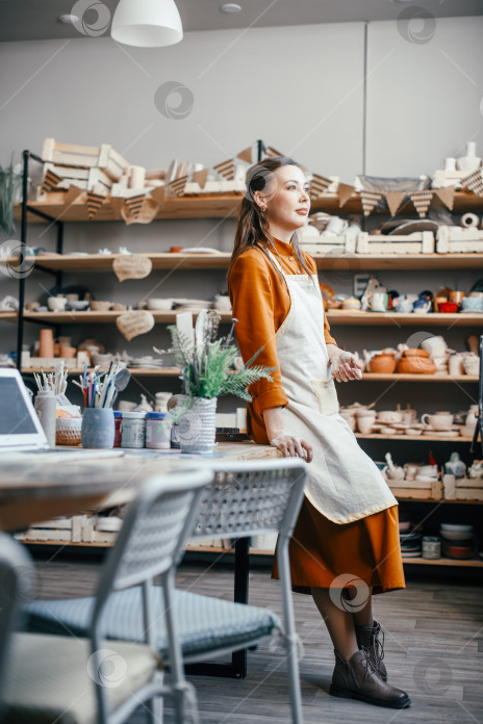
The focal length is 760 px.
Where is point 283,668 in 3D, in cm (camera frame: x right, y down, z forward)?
(14, 103, 256)

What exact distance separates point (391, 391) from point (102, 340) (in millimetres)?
1824

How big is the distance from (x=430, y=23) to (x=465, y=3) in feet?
0.80

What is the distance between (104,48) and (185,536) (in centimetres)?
452

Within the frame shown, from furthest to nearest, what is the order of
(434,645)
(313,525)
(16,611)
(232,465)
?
(434,645) > (313,525) > (232,465) > (16,611)

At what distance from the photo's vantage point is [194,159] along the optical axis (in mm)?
4789

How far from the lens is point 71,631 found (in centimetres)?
124

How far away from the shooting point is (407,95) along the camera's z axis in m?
4.59

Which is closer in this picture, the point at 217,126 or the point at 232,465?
the point at 232,465

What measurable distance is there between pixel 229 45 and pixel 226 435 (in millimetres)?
3305

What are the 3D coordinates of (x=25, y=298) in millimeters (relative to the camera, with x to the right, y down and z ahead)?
(-1407, -417, 4946)

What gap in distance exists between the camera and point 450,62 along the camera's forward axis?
4562 mm

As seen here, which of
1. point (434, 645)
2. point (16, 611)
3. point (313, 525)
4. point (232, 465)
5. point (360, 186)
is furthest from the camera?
point (360, 186)

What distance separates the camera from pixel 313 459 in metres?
2.18

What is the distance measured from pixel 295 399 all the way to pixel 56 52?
388 centimetres

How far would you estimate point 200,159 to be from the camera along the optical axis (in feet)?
15.7

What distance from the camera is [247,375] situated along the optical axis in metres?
1.78

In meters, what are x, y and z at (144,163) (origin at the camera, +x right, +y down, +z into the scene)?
(-0.62, -1.26, 4.84)

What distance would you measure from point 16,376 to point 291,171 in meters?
1.05

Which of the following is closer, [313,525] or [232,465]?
[232,465]

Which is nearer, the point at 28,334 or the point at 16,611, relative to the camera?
the point at 16,611

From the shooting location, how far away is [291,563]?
225cm

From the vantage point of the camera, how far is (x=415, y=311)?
164 inches
